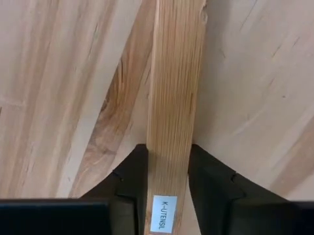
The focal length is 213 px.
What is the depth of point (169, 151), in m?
0.084
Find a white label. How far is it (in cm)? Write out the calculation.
Pixel: (163, 213)
Edge pixels: (152, 213), (175, 215)
Size in pixels = √((175 - 152)² + (215 - 213)²) = 23 px
Physical size ≈ 1.0 cm
Distance from the camera = focal length · physical size / size in pixels = 213 · 1.0 / 23 = 9.3 cm
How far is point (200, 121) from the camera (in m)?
0.080
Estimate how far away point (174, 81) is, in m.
0.073
